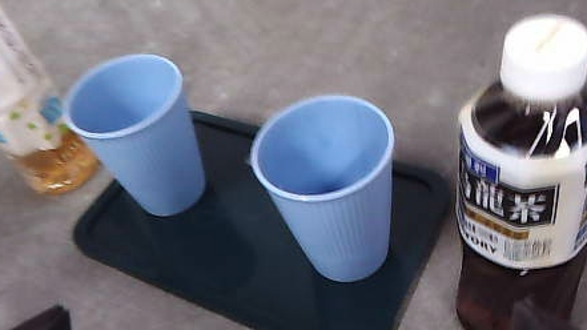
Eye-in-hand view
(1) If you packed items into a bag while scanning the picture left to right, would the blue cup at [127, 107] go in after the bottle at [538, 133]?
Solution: no
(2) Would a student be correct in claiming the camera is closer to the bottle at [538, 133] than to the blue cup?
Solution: yes
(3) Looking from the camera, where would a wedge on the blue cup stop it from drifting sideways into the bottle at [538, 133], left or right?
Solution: right
